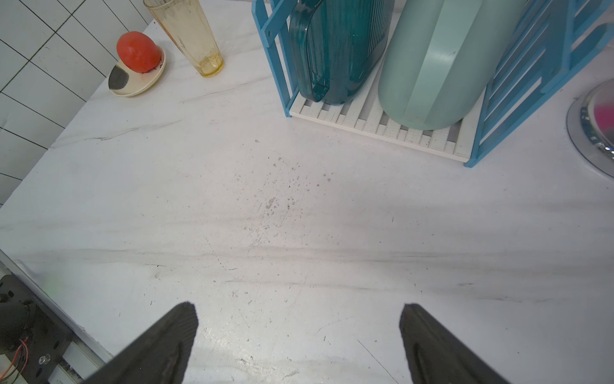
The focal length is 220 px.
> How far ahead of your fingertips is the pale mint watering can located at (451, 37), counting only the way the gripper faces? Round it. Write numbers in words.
fifteen centimetres
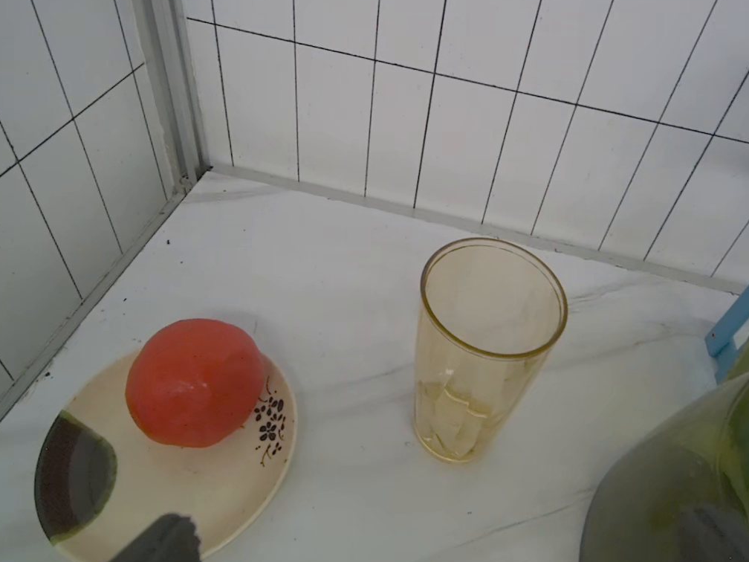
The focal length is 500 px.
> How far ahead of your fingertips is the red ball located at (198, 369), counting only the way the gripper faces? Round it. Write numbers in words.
seventeen centimetres
